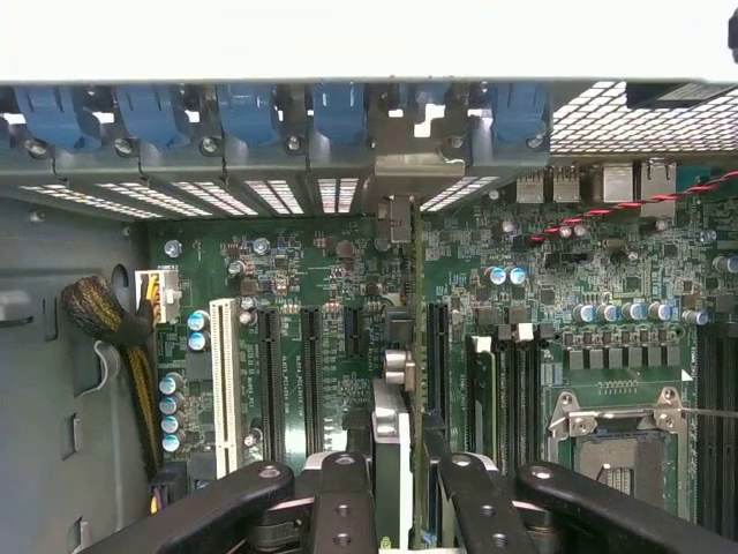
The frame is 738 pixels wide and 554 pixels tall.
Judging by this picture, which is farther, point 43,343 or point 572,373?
point 572,373

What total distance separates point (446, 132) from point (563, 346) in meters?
0.158

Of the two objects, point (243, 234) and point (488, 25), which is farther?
point (243, 234)

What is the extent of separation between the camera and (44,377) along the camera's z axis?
5.75 inches

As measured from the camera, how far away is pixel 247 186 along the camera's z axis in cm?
13.2

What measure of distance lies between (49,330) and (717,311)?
297 millimetres

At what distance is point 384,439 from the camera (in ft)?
0.418

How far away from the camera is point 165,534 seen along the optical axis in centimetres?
7.7

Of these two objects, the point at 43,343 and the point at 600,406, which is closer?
the point at 43,343

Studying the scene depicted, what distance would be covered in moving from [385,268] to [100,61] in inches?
6.48

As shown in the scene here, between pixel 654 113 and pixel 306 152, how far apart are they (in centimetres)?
11.2

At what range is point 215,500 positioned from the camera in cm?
8.7

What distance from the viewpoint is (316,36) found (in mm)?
70

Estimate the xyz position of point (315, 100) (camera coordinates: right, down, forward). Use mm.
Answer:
(-11, -39, 98)

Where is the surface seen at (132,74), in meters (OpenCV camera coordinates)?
(-0.036, -0.032, 0.069)

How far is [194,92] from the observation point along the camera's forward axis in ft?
0.342

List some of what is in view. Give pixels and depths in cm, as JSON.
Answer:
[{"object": "gpu", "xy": [391, 439], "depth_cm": 12.7}, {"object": "green motherboard", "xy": [645, 266], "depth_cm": 23.3}]

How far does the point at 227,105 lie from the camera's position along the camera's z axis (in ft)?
0.314
